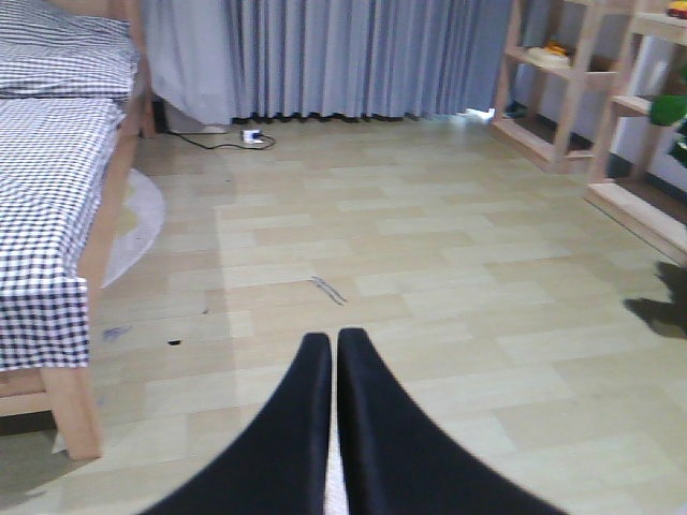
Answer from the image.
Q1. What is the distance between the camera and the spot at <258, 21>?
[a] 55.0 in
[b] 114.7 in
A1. b

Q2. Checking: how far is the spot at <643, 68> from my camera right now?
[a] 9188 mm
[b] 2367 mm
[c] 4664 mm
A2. b

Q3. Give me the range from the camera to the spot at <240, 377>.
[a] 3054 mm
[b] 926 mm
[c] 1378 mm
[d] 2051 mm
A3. c

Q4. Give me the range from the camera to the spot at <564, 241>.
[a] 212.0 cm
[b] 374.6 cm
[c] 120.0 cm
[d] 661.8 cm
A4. a

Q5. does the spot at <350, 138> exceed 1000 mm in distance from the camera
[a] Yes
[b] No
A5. a

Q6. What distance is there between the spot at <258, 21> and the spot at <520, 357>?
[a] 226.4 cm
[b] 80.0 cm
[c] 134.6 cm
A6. a

